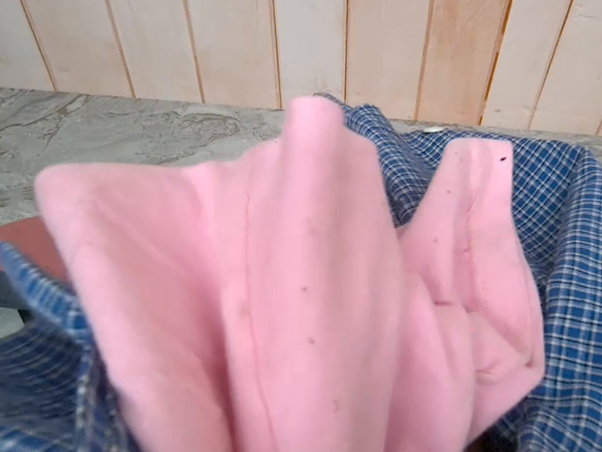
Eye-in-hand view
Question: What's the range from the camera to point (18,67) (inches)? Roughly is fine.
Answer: about 21 in

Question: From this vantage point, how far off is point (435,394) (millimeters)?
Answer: about 131 mm

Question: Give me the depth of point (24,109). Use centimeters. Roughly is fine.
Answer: about 48 cm

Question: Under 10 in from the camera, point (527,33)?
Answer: nope

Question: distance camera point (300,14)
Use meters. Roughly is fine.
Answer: about 0.45 m

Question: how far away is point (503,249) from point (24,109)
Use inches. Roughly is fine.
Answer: about 18 in

